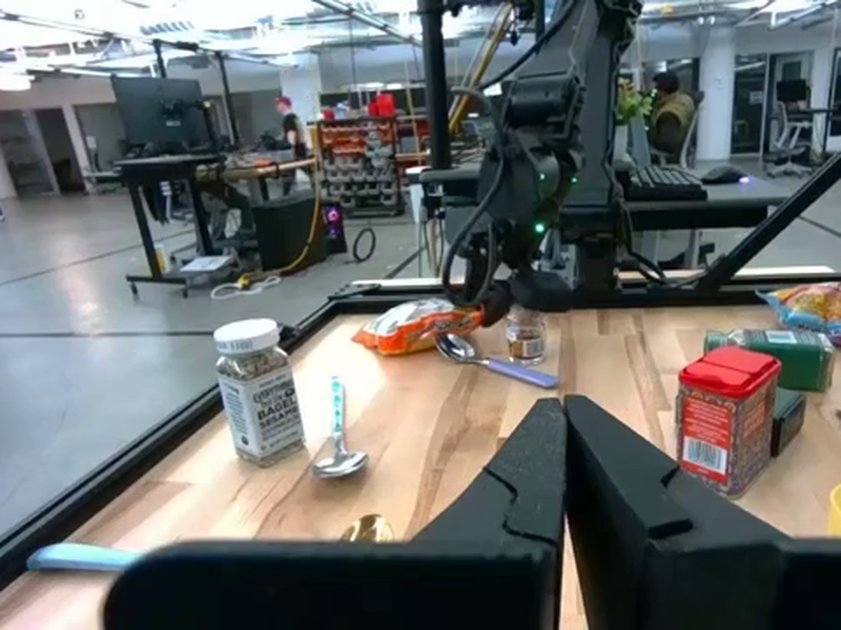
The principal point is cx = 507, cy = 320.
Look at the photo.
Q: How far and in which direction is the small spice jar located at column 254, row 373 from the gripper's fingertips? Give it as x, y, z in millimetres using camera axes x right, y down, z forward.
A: -201, 21, 317
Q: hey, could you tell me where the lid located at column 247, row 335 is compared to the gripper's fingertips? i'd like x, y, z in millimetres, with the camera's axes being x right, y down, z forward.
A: -204, -8, 313
